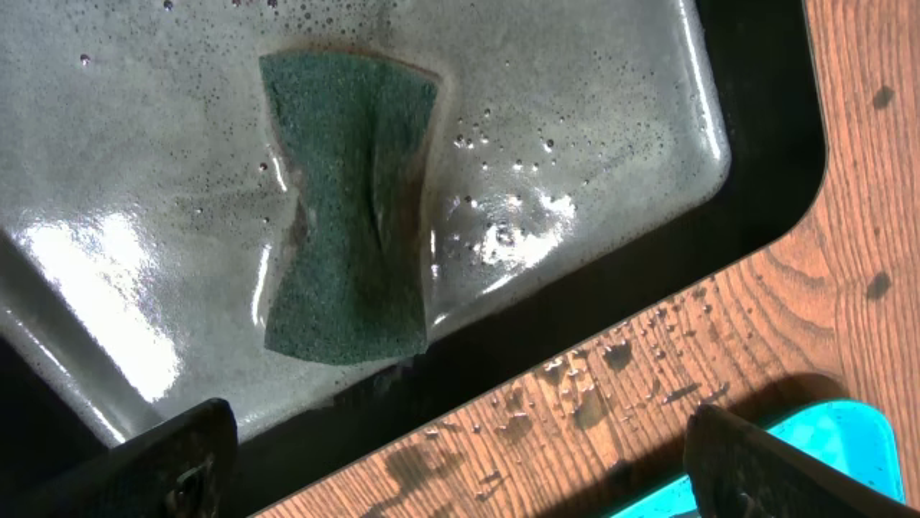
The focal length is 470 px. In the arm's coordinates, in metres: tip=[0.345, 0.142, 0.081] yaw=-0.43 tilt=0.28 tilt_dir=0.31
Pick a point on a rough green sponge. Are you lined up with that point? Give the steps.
Rough green sponge: pixel (350, 101)
Spot straight below the gripper: (420, 317)
Gap right in the image ≈ -0.019 m
Gap up in the image ≈ 0.065 m
Image right, in the arm's axes = (cos(yaw), sin(yaw)) = (cos(-0.43), sin(-0.43)) = (0.909, -0.417)
Image up, in the arm's axes = (-sin(yaw), cos(yaw)) = (0.417, 0.909)
Move = gap right · image right + gap up · image up = -0.019 · (0.909, -0.417) + 0.065 · (0.417, 0.909) = (0.010, 0.067) m
New position = tip + move = (0.345, 0.142) + (0.010, 0.067) = (0.355, 0.209) m
Distance to move = √(0.010² + 0.067²) = 0.068 m
Lined up (within 0.02 m)? 0.068 ≥ 0.02, so no
